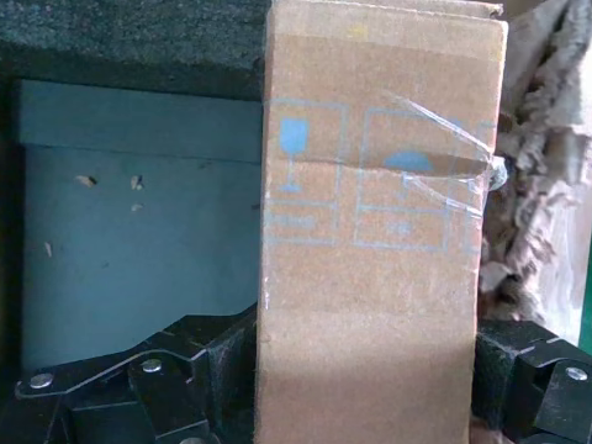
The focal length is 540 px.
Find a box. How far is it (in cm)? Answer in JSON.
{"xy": [371, 173], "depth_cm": 12.0}
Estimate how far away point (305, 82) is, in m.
0.117
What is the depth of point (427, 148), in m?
0.120
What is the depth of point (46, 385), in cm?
10.2
